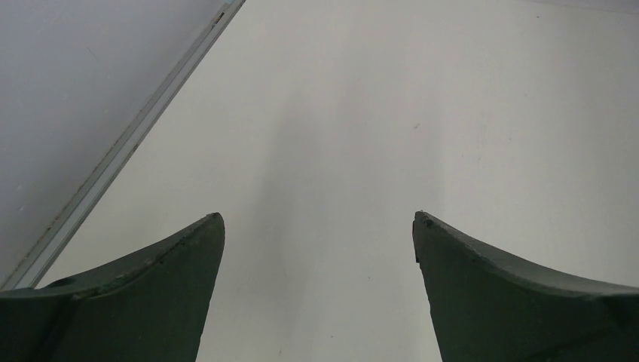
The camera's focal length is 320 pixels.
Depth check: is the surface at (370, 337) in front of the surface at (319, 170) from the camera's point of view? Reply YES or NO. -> YES
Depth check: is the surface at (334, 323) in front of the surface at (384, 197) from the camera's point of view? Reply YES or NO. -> YES
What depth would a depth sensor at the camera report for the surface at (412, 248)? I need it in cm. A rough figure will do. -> 24 centimetres
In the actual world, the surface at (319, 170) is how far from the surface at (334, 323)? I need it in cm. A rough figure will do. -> 12 centimetres
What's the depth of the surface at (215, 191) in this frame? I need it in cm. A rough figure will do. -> 27 centimetres
